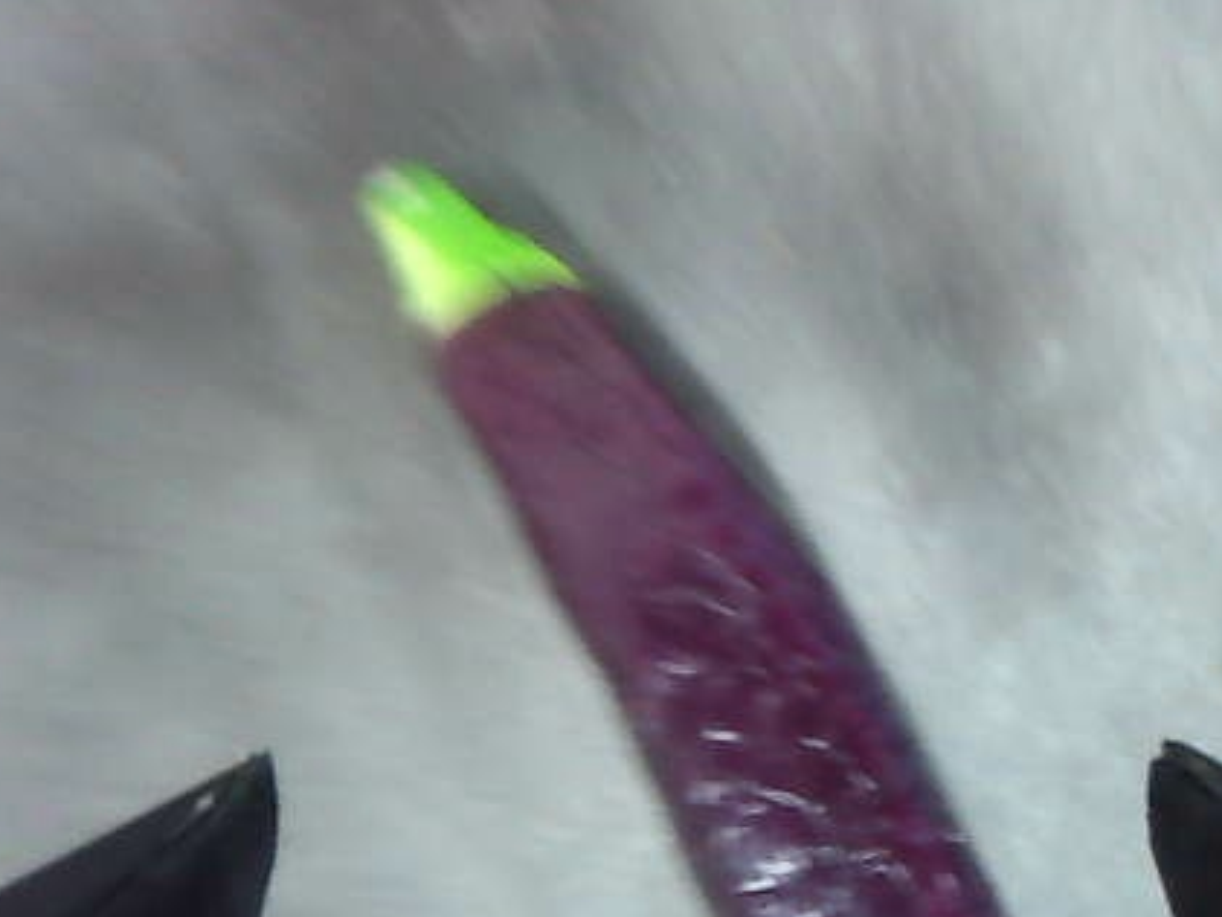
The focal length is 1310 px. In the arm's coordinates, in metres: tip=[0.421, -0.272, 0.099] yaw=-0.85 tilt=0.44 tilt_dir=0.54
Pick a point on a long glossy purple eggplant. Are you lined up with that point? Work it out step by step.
Long glossy purple eggplant: pixel (843, 880)
Spot straight below the gripper: (689, 750)
Offset right in the image ~ 0.021 m
Offset up in the image ~ -0.018 m
Image right, in the arm's axes = (cos(yaw), sin(yaw)) = (cos(-0.85), sin(-0.85)) = (0.660, -0.751)
Image up, in the arm's axes = (-sin(yaw), cos(yaw)) = (0.751, 0.660)
Move = offset right * image right + offset up * image up = 0.021 * (0.660, -0.751) + (-0.018) * (0.751, 0.660) = (0.000, -0.028) m
Target = tip + move = (0.421, -0.272) + (0.000, -0.028) = (0.421, -0.300) m
Length of the move = sqrt(0.000**2 + (-0.028)**2) = 0.028 m
Lined up (within 0.02 m)? 0.028 >= 0.02, so no
